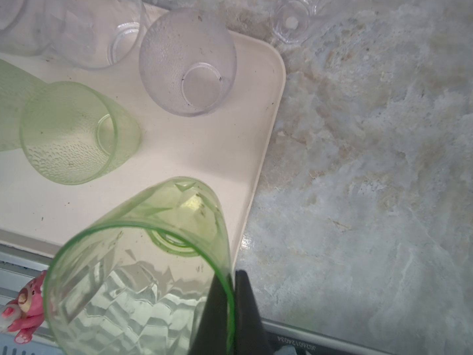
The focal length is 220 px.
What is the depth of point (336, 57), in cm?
24.7
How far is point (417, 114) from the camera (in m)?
0.252
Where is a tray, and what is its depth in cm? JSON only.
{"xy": [27, 212], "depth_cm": 25.1}
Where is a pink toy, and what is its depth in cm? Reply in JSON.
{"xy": [20, 316], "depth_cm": 23.1}
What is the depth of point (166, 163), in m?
0.250
